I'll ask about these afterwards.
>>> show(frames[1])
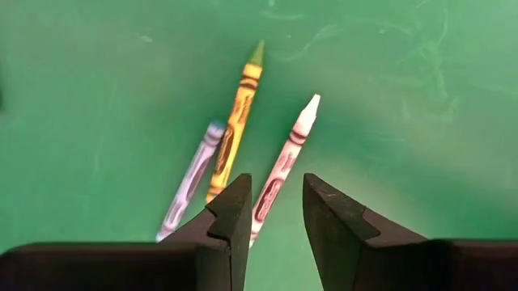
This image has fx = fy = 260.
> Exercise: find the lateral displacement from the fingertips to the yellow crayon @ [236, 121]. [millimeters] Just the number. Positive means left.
+21
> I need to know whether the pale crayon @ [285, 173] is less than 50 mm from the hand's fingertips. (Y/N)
Y
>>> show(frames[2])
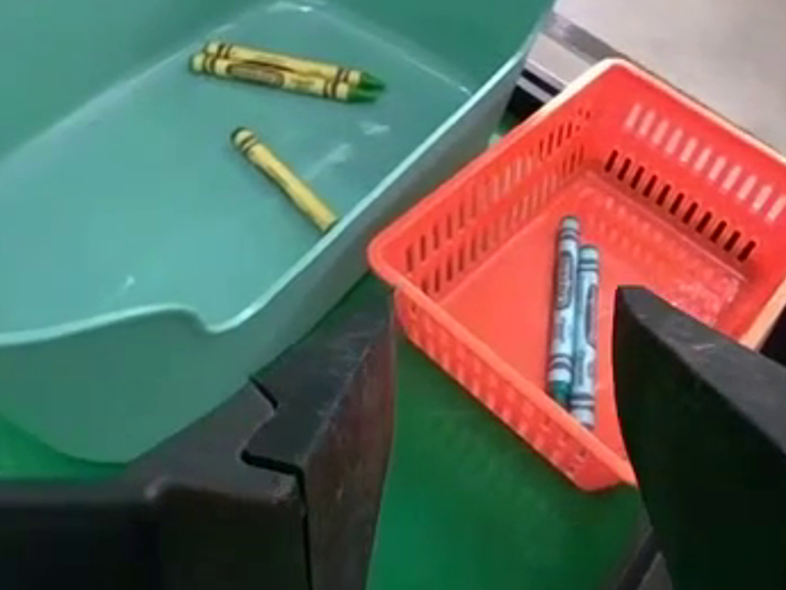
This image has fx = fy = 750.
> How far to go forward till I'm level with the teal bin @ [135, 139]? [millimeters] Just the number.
225
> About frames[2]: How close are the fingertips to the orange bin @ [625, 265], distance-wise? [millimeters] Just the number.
216
